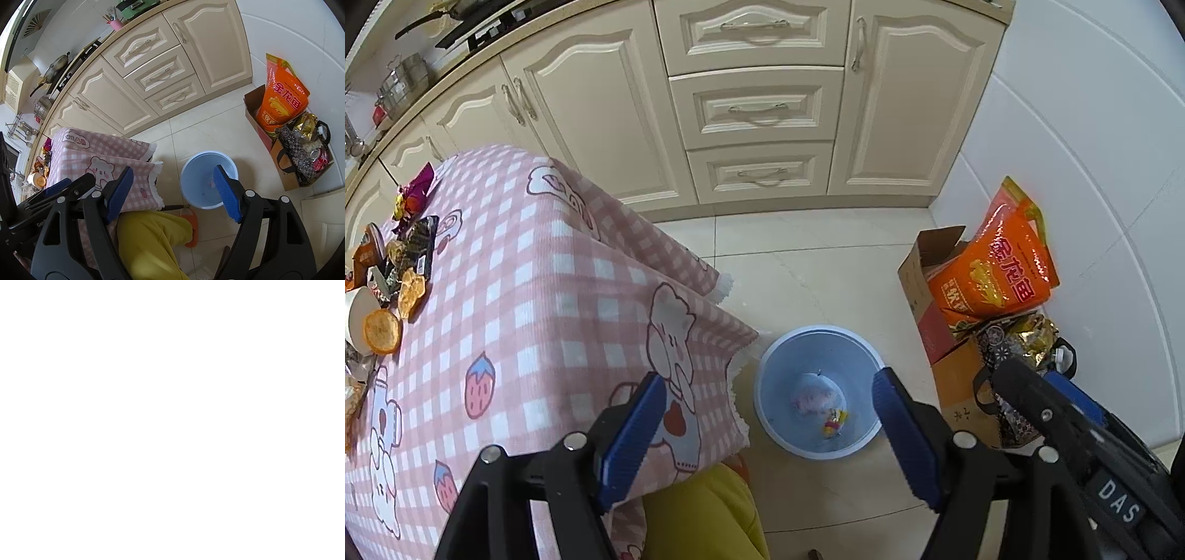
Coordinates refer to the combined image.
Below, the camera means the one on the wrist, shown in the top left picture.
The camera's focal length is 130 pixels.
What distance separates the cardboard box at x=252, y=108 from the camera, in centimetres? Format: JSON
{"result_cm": 71.9}
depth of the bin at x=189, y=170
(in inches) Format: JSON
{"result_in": 23.2}
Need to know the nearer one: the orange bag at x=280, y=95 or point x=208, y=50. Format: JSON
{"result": "orange bag at x=280, y=95"}
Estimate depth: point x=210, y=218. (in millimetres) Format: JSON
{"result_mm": 613}
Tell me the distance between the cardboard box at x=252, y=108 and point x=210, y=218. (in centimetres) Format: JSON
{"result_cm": 70.4}
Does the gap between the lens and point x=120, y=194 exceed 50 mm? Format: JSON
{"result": true}
